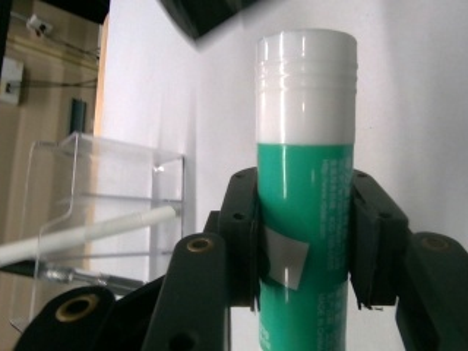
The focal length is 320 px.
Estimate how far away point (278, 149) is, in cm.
7.8
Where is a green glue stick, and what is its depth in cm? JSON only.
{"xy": [306, 69], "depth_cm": 7.4}
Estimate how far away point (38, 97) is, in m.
1.30
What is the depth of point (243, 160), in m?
0.22
